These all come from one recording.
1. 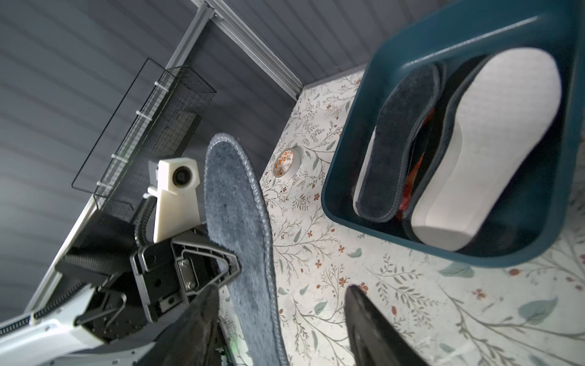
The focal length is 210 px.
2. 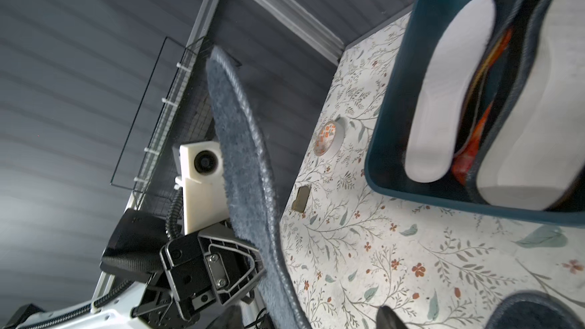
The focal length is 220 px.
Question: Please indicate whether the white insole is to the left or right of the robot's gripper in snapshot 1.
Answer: right

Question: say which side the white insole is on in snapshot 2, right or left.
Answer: right

